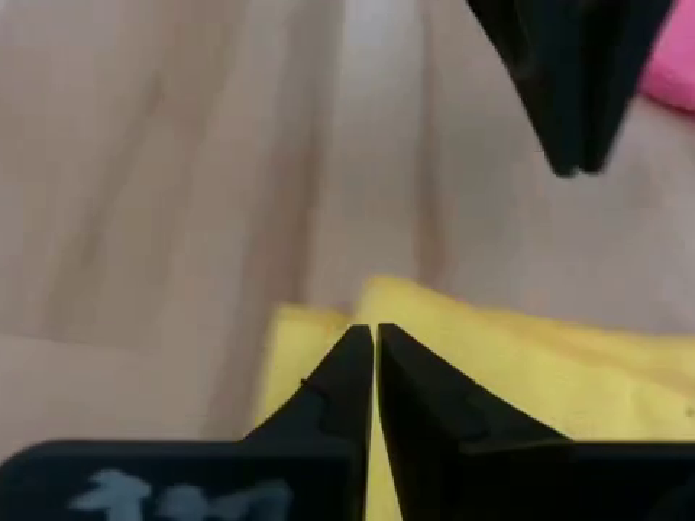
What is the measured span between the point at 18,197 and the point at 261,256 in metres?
0.081

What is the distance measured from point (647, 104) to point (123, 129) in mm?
258

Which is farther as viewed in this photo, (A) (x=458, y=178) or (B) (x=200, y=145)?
(A) (x=458, y=178)

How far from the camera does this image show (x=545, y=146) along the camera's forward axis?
0.151 metres

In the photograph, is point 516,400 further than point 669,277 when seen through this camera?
No

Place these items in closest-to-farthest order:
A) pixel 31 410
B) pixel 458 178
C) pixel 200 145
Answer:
pixel 31 410, pixel 200 145, pixel 458 178

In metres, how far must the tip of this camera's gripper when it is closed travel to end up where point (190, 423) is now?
0.060

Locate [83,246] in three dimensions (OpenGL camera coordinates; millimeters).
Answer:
(-84, 4, -146)

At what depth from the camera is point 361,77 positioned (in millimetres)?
212

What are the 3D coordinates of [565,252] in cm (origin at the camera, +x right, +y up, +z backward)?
(8.7, 0.3, -19.2)

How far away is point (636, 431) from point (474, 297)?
67 mm

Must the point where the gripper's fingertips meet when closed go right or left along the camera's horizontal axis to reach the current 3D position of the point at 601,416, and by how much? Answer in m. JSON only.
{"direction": "right", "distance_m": 0.078}

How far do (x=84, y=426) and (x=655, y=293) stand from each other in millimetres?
209

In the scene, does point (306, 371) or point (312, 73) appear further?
point (312, 73)

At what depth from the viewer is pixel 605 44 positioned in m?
0.138

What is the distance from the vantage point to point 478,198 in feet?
0.639

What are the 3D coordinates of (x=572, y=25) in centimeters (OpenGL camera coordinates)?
(6.3, 6.6, -13.5)

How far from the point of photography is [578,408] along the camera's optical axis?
0.513 ft

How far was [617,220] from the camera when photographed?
0.208 m

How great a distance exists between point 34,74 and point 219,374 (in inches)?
5.36

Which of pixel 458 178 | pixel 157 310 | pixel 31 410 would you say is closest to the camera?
pixel 31 410

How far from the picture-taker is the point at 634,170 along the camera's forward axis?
226mm

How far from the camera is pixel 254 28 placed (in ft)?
0.694

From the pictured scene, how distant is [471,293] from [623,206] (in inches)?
3.71

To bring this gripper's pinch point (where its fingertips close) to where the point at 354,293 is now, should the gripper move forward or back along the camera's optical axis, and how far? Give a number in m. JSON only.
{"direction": "forward", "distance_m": 0.052}

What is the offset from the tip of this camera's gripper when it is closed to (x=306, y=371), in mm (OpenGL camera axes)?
(-19, -15, -33)

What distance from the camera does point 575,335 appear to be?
171 mm
